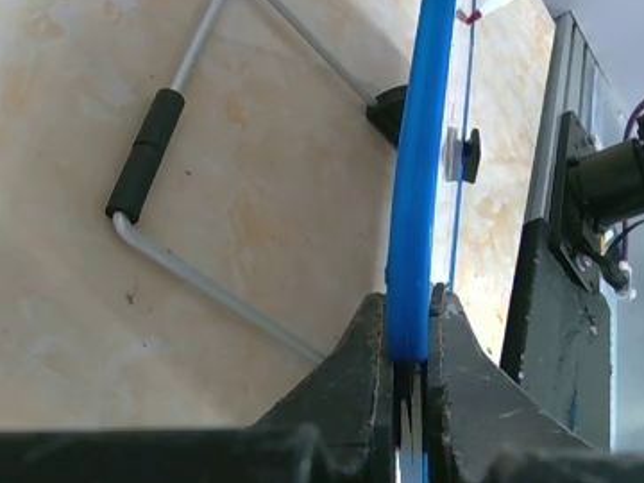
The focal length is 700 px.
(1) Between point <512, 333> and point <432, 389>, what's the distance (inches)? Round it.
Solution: 14 inches
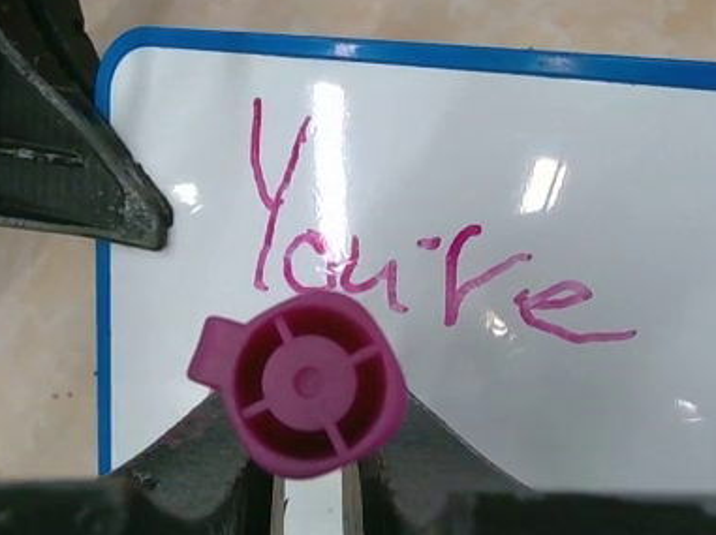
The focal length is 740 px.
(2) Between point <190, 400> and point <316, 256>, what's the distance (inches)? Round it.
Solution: 3 inches
